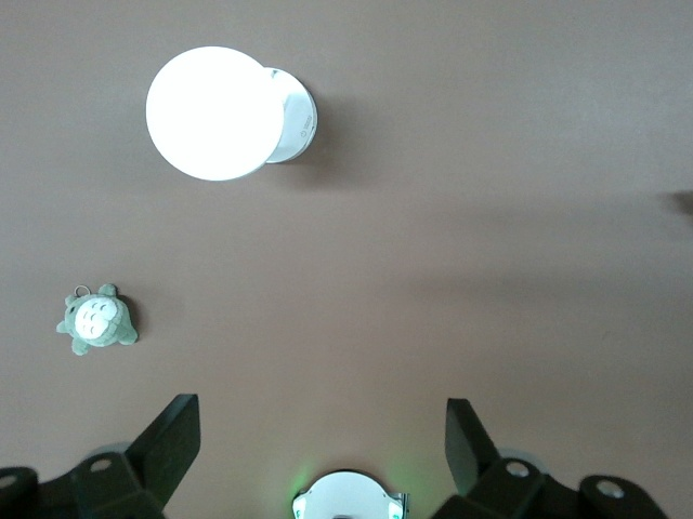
> What left-right and up-down translation of the end effector aligns it with the white round lid-like disc at (214, 108), leaving depth alone?
left 105 millimeters, then up 177 millimeters
> How far in the gripper's pointing direction does the white round lid-like disc at (214, 108) lie beyond the fingertips?
206 millimeters
